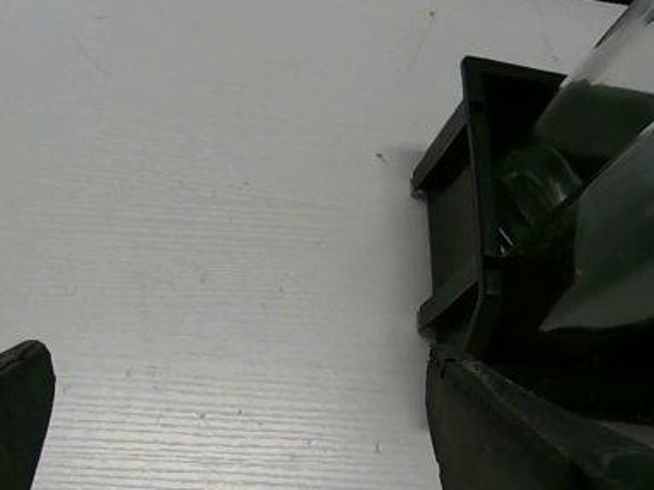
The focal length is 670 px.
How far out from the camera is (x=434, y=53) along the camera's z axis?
479mm

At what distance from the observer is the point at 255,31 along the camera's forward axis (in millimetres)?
447

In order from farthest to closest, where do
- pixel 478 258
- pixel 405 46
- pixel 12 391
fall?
pixel 405 46 → pixel 478 258 → pixel 12 391

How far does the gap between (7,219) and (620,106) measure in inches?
11.94

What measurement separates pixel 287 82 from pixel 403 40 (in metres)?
0.097

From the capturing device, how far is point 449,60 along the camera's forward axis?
0.480 metres

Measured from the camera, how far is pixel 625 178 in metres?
0.273

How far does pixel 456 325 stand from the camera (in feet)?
1.149

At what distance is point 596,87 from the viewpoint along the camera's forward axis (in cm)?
32.2

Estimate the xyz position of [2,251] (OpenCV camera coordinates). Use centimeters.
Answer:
(-16.9, 0.3, 33.4)

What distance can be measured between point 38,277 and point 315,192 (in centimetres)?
16.4

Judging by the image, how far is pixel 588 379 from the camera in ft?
1.113

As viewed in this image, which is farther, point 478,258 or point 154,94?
point 154,94

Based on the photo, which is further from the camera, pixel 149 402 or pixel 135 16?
pixel 135 16

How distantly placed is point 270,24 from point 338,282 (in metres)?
0.189

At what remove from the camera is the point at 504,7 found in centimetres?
52.0

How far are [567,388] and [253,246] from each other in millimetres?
177

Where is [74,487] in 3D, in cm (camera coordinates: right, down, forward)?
(-11.6, 11.1, 29.2)

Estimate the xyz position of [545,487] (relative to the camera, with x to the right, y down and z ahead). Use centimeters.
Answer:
(2.8, 3.1, 8.8)

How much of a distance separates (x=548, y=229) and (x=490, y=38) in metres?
0.221

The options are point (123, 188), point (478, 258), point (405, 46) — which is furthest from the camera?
point (405, 46)

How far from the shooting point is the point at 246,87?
1.390 ft

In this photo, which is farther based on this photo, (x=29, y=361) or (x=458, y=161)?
(x=458, y=161)
